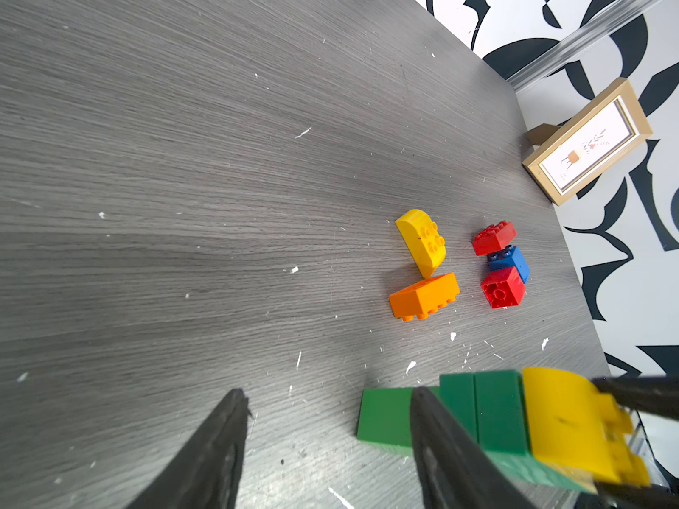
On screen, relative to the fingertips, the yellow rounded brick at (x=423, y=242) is higher.
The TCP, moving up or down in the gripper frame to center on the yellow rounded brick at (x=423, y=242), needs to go 1.3 inches down.
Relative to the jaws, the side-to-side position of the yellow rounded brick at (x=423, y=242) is 3.8 inches to the right.
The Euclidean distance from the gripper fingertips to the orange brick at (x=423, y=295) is 6.3 inches.
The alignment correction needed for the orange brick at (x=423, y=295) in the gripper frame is 3.2 inches to the right and 2.0 inches down.
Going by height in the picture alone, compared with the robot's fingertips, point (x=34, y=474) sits lower.
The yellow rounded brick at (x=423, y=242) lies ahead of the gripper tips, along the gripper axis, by 7.2 inches.
